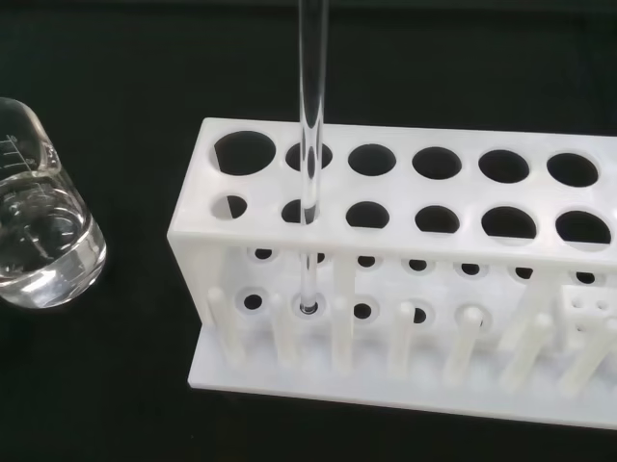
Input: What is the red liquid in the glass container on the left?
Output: The liquid is clear, not red.
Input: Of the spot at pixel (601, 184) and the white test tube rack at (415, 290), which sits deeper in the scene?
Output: the white test tube rack at (415, 290)
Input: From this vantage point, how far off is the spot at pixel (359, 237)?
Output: 23.8 centimeters
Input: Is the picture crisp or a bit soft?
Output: A bit soft.
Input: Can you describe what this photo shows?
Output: A white rack with rows of round holes and a line of upright pegs stands on a dark surface. A clear, slender glass tube or rod is upright in one of its holes. At the left edge, partly cut off, is a glass container holding some liquid.
